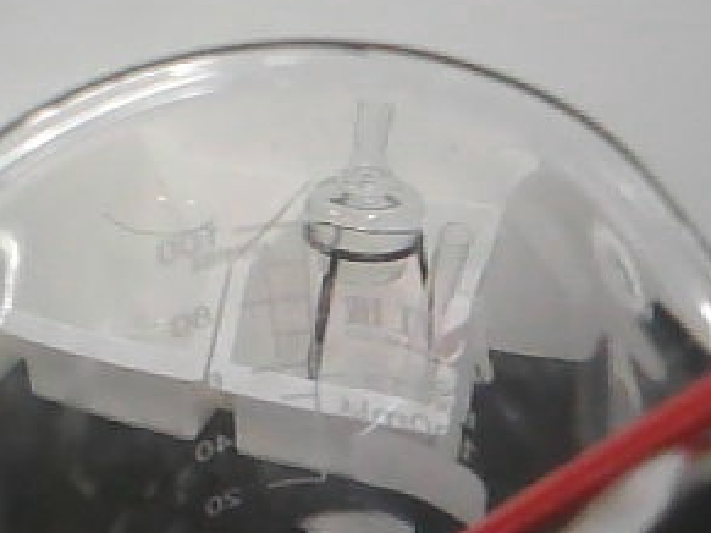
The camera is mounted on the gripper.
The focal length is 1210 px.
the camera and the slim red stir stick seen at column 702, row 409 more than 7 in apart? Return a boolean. false
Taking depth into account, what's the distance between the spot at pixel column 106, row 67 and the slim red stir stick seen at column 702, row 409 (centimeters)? approx 80.8 cm
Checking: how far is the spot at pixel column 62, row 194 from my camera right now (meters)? It's 0.130 m away.
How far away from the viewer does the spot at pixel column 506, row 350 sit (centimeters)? About 14.2 cm from the camera.
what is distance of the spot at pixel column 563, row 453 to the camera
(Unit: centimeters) Estimated at 12.7 cm.
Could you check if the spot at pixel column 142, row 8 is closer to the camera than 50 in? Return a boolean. true
